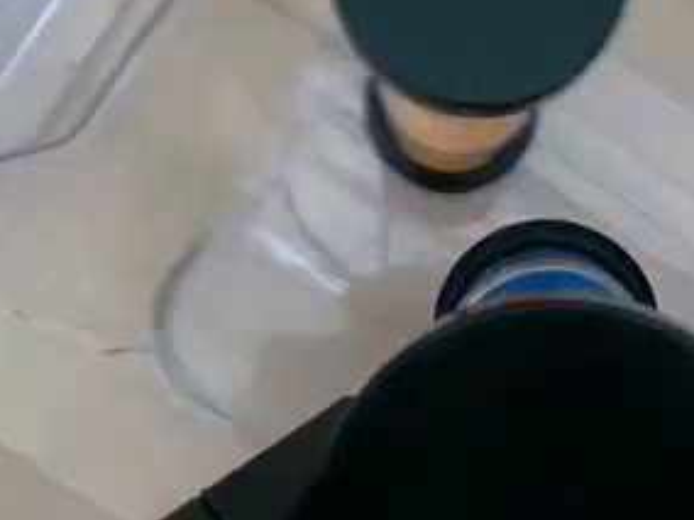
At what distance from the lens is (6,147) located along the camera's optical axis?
0.232 m

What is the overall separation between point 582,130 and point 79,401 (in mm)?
156

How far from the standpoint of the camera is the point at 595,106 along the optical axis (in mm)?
216

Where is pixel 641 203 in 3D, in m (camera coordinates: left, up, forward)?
(-0.082, 0.016, 0.213)

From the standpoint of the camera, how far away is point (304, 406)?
0.219m

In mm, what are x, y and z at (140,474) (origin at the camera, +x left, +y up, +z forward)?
(55, -58, 223)

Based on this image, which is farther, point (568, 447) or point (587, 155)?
point (587, 155)

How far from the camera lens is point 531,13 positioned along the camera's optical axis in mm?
114

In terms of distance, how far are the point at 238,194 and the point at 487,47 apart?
12.1cm

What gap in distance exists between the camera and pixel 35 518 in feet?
0.737

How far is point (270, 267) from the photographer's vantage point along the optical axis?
0.222 meters

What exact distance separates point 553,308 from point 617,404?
1.1cm

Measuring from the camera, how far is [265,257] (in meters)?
0.223

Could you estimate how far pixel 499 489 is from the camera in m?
0.072

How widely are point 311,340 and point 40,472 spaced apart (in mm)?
81

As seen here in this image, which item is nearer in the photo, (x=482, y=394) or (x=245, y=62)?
(x=482, y=394)

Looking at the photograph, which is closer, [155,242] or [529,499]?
[529,499]

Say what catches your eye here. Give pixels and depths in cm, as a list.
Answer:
- black round cap [568,509]: 7.1 cm
